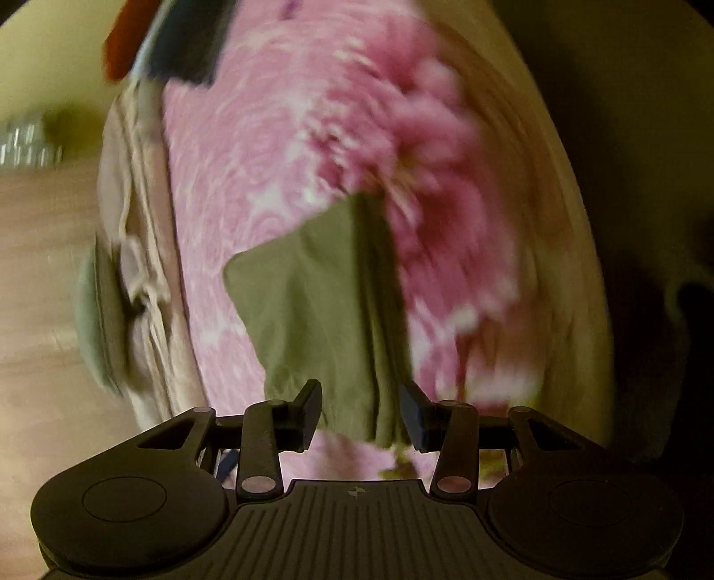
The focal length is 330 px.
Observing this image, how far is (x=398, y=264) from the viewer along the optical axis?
0.834ft

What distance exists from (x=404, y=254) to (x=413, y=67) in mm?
149

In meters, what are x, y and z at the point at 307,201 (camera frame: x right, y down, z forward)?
(-0.051, -0.109, 0.326)

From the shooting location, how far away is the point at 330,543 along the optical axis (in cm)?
4.3

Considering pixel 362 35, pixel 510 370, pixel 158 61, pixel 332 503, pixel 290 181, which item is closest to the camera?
pixel 332 503

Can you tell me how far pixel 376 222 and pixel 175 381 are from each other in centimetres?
68.1

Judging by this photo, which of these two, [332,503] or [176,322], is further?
[176,322]

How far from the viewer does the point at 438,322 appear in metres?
0.237

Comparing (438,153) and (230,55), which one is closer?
(438,153)

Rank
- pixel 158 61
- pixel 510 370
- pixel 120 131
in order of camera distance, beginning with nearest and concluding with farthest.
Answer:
pixel 510 370 → pixel 158 61 → pixel 120 131

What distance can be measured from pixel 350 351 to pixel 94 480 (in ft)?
0.789

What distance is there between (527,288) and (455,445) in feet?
0.507

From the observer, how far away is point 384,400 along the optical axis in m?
0.263

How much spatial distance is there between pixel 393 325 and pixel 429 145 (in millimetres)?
139

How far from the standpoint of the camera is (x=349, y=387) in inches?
11.63

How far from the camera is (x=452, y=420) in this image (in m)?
0.085

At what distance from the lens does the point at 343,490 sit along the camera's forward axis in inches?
2.22

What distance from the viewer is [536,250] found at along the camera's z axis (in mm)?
207

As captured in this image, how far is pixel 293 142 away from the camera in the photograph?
326 millimetres

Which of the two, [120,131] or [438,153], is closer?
[438,153]

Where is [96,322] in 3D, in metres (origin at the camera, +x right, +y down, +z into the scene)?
(-0.640, 0.034, 0.634)

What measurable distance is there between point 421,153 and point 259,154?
0.253m

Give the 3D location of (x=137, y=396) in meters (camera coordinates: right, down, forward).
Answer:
(-0.568, 0.229, 0.703)
